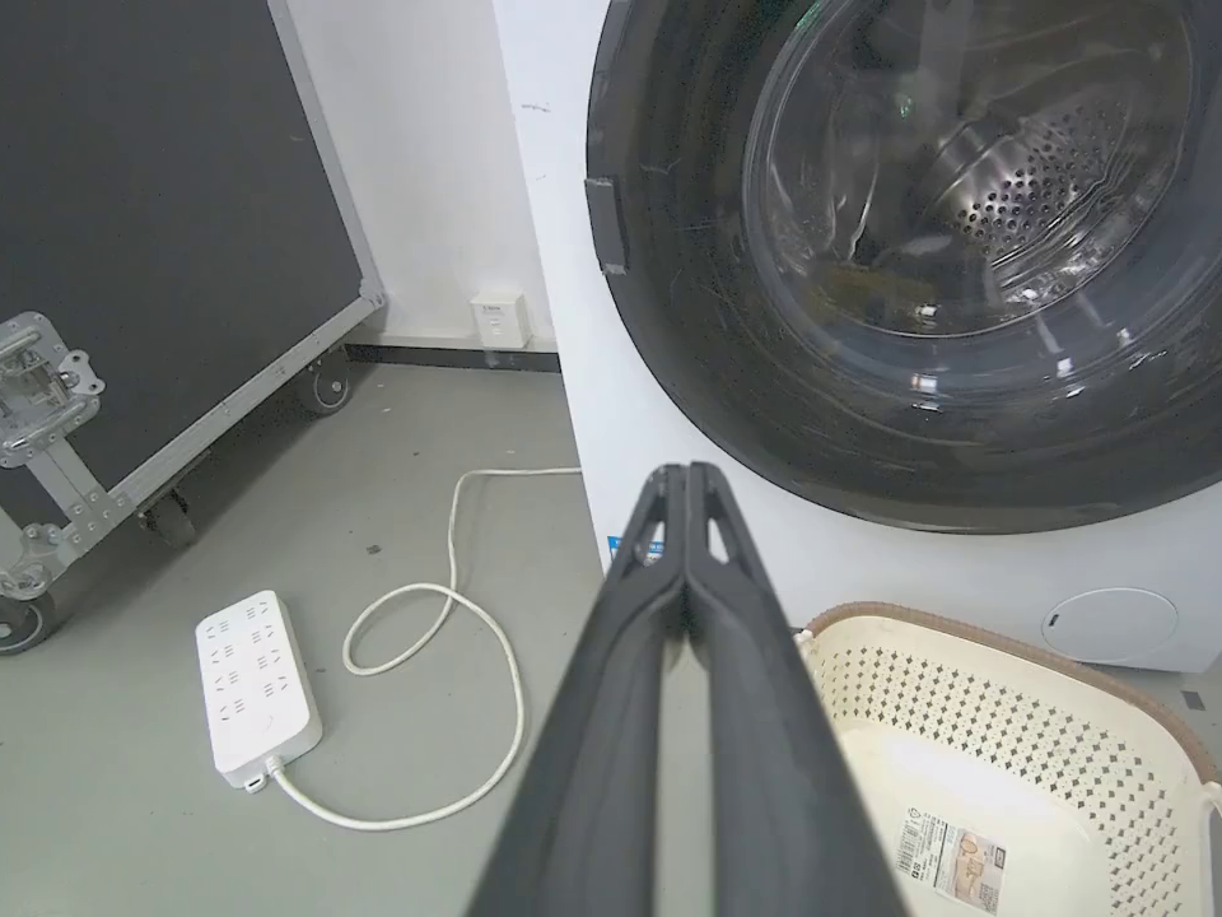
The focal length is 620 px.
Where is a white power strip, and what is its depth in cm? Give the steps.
Pixel: (266, 727)
Edge pixels: (206, 708), (306, 676)
Size in pixels = √((306 − 206)² + (708 − 676)²) = 105 px
Real size ≈ 10.6 cm
Distance = focal length × real size / size in pixels = 620 × 10.6 / 105 = 62.6 cm
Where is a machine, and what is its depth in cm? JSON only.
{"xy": [1012, 265], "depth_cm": 43.6}
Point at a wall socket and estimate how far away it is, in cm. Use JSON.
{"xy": [498, 307], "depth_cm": 115.2}
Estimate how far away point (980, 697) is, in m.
0.536
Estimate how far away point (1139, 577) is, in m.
0.533
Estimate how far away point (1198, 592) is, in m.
0.529
